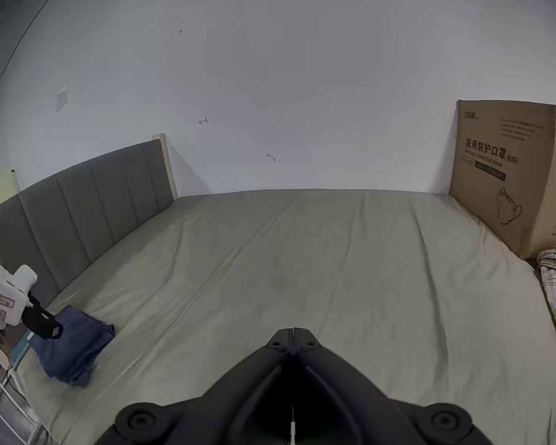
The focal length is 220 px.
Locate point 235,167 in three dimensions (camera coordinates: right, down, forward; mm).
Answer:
(-217, -283, 1092)

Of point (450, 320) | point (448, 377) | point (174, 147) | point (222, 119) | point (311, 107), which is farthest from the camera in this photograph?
point (174, 147)

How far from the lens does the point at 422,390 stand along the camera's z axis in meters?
0.199

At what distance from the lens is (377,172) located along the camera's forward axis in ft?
3.180

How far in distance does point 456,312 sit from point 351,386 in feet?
1.374

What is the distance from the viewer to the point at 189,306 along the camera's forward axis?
417 millimetres

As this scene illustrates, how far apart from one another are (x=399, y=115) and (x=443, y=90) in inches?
11.09

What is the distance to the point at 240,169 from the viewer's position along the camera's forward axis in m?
1.092

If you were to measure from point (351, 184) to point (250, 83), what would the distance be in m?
0.683

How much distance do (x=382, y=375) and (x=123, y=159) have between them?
3.648ft

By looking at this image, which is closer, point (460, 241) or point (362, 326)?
point (362, 326)

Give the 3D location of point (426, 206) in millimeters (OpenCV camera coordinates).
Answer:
(609, -78, 772)

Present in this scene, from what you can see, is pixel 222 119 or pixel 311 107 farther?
pixel 222 119

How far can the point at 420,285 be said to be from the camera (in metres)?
0.392

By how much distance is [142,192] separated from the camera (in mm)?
919

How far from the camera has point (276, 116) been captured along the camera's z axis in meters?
0.950

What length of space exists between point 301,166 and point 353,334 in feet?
2.774

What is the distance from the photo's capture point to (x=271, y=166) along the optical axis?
1059 millimetres

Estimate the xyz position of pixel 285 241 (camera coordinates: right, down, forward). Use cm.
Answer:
(2.1, 5.3, 61.8)

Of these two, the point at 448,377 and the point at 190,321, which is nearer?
the point at 448,377

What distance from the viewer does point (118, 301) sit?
43.8 centimetres

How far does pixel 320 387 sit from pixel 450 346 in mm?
356

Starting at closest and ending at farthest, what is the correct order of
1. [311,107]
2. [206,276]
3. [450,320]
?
[450,320] → [206,276] → [311,107]
